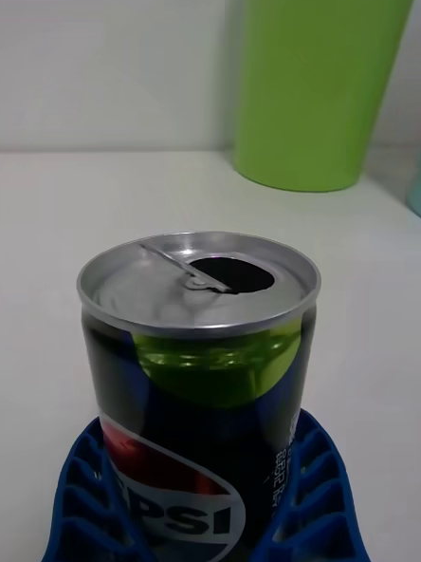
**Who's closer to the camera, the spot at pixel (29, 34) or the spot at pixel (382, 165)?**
the spot at pixel (29, 34)

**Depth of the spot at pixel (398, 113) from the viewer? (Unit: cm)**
51.5 cm

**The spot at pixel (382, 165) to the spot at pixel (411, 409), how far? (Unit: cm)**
38.9 cm

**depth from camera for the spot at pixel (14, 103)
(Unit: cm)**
44.4 cm

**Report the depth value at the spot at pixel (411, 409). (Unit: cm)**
18.2 cm

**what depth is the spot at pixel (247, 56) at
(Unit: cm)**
37.2 cm

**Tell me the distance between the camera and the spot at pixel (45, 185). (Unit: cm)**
39.2 cm

